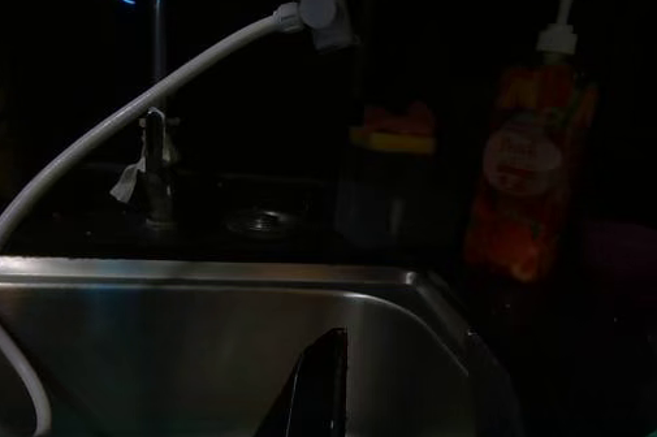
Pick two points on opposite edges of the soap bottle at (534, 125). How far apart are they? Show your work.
Real size ~ 8.6 cm
Opposite edges: (493, 115), (584, 139)
Size in the image = sqrt((584 - 493)**2 + (139 - 115)**2) = 94 px
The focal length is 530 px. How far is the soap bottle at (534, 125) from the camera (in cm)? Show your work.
Distance from the camera = focal length * real size / size in the image = 530 * 8.6 / 94 = 48.5 cm
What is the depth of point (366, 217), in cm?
55.5
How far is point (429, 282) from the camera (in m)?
0.53
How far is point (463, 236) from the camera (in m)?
0.58
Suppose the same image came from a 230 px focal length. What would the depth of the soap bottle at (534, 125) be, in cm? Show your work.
Distance from the camera = focal length * real size / size in the image = 230 * 8.6 / 94 = 21.0 cm
